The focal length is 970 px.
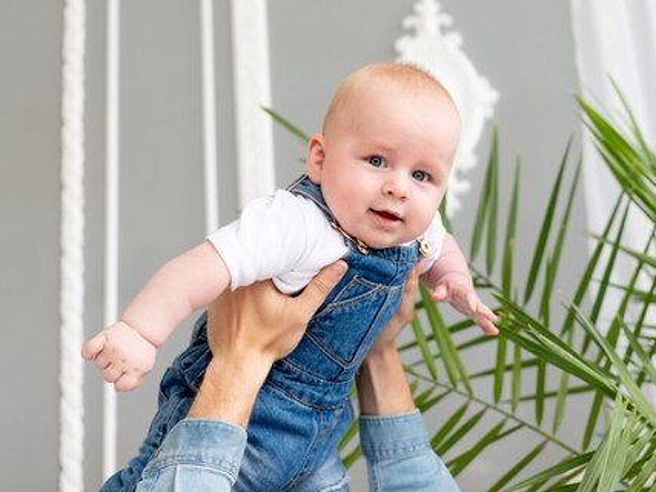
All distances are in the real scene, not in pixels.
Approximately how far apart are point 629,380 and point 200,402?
461 mm

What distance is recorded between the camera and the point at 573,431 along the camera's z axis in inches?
90.1

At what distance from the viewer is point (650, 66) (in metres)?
2.13

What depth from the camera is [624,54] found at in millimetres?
2201

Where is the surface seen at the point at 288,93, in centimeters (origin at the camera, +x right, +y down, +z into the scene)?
(-10, -39, 248)

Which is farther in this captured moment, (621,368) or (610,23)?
(610,23)

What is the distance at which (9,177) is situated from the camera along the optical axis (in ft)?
8.03

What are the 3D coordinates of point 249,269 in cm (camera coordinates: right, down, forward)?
(-7, 2, 92)

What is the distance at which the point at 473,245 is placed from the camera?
167 centimetres

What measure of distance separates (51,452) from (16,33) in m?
1.06

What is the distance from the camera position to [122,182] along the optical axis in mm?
2436

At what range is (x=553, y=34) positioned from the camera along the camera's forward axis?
2.52 metres

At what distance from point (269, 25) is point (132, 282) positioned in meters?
0.75

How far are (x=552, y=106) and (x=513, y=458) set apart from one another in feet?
2.92

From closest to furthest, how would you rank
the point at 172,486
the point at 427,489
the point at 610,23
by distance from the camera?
1. the point at 172,486
2. the point at 427,489
3. the point at 610,23

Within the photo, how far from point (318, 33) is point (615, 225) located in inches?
35.7

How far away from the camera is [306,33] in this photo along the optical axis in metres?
2.52

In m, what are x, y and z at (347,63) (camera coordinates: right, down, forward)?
(0.05, -0.47, 2.50)

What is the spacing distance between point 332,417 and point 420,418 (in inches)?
4.8

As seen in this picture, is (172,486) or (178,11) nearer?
(172,486)

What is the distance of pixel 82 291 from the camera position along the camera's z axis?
2.36 metres

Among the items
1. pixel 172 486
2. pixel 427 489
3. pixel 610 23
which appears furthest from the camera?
pixel 610 23

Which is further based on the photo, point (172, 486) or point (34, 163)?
point (34, 163)
